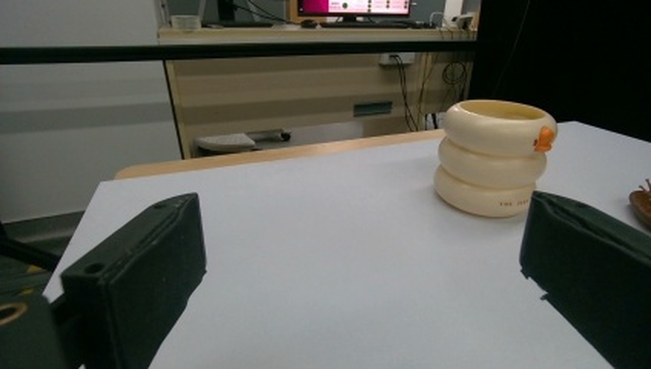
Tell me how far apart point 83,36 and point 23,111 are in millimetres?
339

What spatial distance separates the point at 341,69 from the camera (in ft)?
4.94

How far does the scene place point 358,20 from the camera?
172.8 cm

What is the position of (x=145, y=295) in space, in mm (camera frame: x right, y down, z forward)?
(-35, 21, 64)

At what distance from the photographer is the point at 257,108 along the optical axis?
1.46 metres

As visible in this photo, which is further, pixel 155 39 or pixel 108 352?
pixel 155 39

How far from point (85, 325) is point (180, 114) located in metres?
1.45

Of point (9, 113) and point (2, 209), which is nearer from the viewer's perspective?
point (9, 113)

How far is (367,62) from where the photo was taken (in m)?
1.53

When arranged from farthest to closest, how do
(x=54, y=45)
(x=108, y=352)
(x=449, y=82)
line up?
(x=449, y=82), (x=54, y=45), (x=108, y=352)

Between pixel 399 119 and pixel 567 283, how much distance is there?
5.670ft

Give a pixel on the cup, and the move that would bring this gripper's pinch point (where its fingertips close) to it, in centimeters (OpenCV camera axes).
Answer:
(492, 157), offset (14.3, -3.2, 19.1)

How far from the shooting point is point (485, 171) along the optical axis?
308mm

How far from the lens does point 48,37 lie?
111.7 centimetres

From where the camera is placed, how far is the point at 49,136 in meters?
1.22

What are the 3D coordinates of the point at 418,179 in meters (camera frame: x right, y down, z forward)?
(0.115, -0.007, 0.415)

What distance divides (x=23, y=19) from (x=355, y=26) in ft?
4.13

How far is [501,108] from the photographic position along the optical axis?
354 mm
